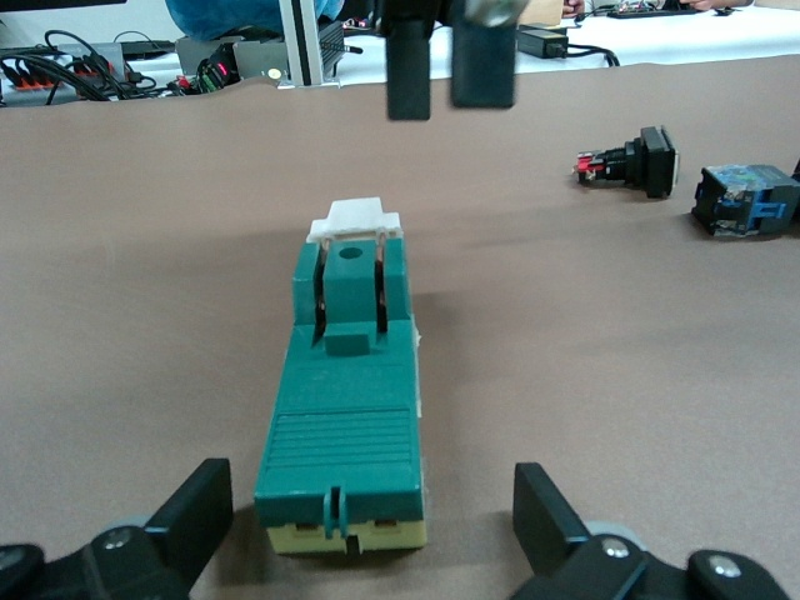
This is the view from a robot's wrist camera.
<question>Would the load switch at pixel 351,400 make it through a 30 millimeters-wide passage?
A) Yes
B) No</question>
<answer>B) No</answer>
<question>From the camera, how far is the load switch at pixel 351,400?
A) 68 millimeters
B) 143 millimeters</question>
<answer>B) 143 millimeters</answer>
